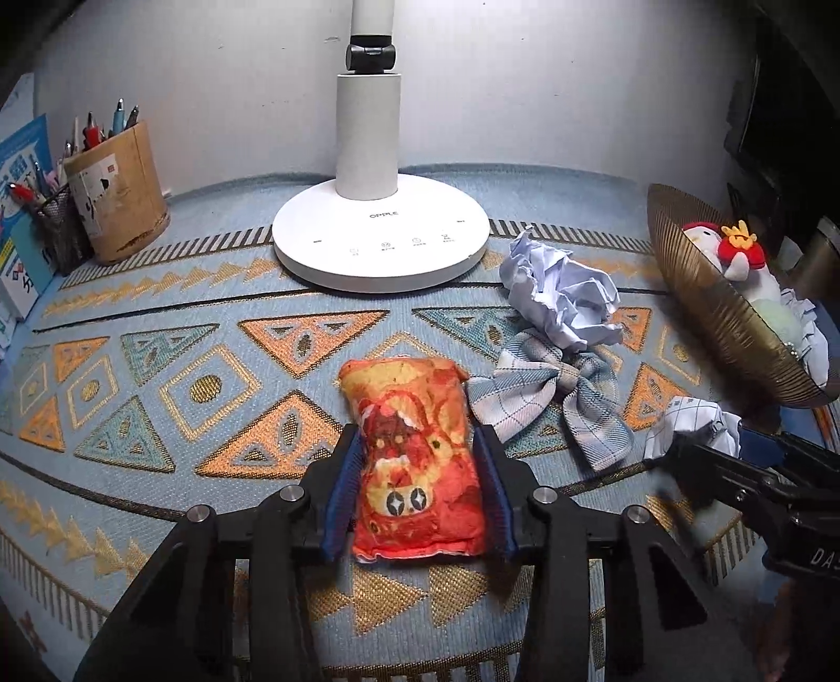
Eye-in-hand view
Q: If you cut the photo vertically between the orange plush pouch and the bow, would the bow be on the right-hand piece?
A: yes
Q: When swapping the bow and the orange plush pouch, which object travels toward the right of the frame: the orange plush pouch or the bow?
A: the orange plush pouch
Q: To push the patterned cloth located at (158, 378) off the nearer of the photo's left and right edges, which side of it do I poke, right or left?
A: right
